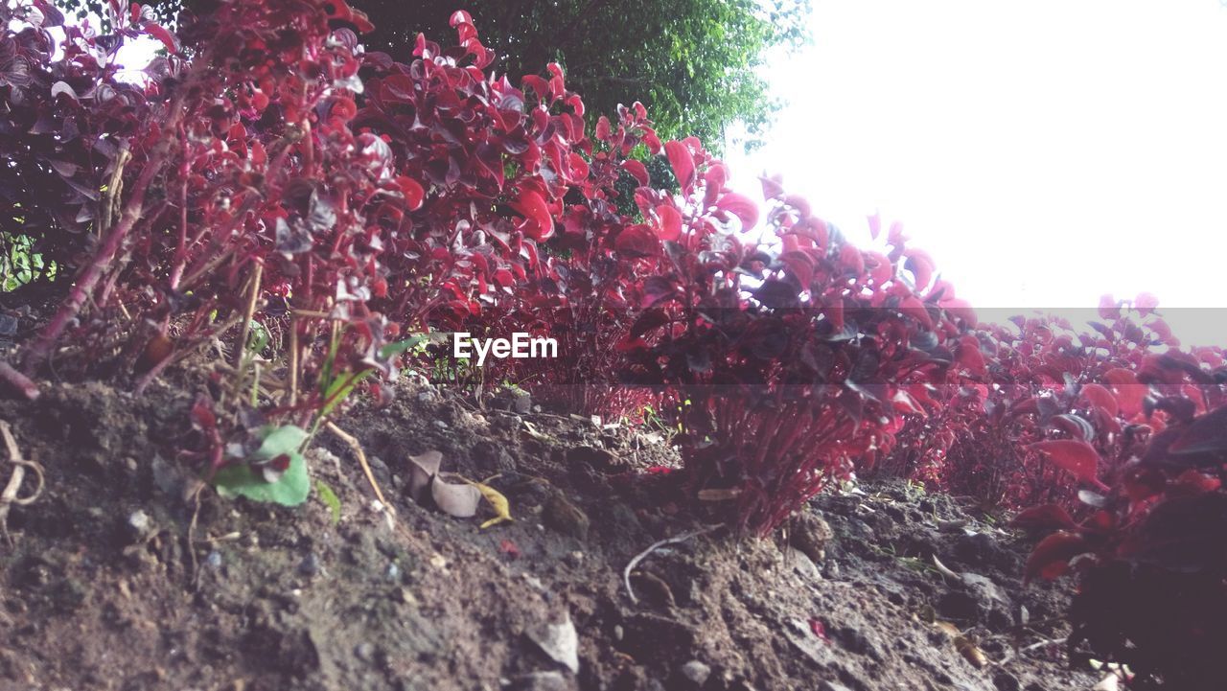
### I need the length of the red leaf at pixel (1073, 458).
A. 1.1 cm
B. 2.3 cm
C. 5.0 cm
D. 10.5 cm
C. 5.0 cm

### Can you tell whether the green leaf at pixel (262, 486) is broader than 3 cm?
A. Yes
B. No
A. Yes

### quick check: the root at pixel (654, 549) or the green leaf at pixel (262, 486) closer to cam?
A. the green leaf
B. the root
A. the green leaf

